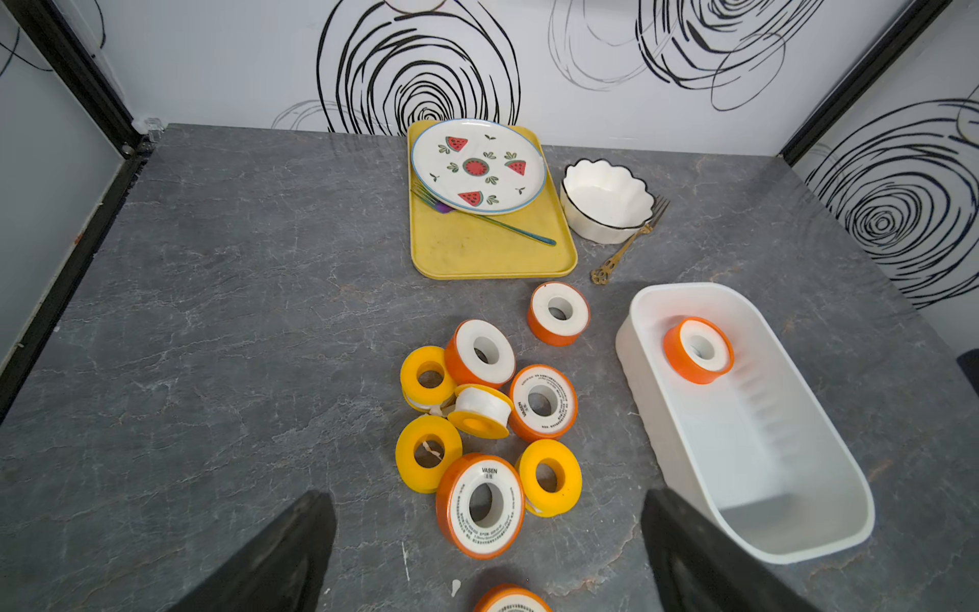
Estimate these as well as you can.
Prompt: Q: how far are the fingertips from the orange spool @ (481, 507) in centimetres? Number only.
Response: 24.0

Prompt: How far is it, along the gripper's heading, from the fingertips to the white storage box @ (753, 451) in centimetres? Number only.
Response: 20.1

Prompt: Relative to the TCP, is the white storage box @ (753, 451) off to the right? Answer yes or no.
Response: Yes.

